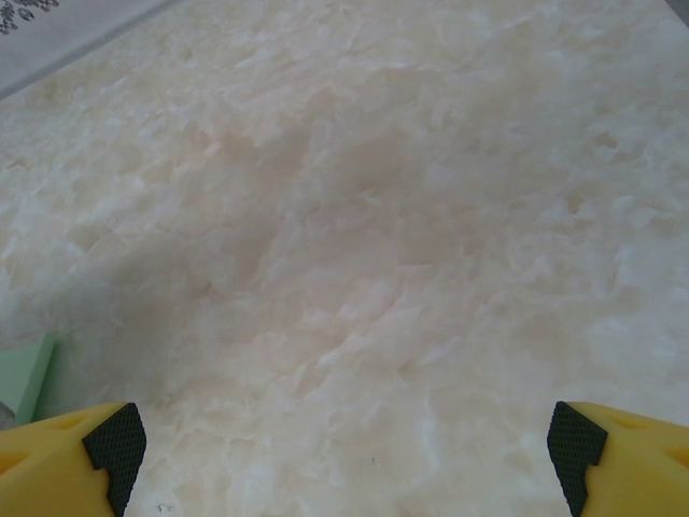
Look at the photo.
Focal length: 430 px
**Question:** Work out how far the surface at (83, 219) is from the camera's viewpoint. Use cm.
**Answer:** 40 cm

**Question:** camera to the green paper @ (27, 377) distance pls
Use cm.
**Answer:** 35 cm

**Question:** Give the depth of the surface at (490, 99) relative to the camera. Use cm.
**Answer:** 31 cm

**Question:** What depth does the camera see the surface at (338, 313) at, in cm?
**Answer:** 29 cm

